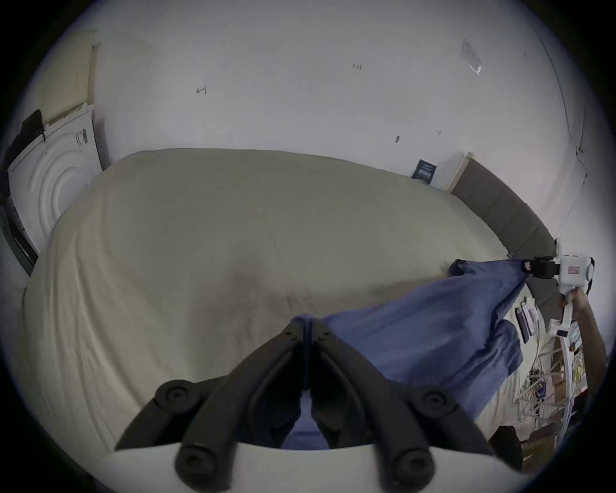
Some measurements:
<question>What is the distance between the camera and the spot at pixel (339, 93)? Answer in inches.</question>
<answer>Approx. 24 inches</answer>
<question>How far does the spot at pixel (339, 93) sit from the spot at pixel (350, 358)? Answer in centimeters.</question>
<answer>Approx. 90 centimeters</answer>
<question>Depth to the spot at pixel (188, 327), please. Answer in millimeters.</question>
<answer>Approx. 197 millimeters</answer>
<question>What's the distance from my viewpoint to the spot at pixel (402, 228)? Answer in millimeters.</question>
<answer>Approx. 477 millimeters</answer>
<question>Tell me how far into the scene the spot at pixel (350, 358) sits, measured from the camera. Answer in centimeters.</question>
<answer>Approx. 7 centimeters</answer>
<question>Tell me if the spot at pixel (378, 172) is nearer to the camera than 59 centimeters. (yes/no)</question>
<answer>No</answer>
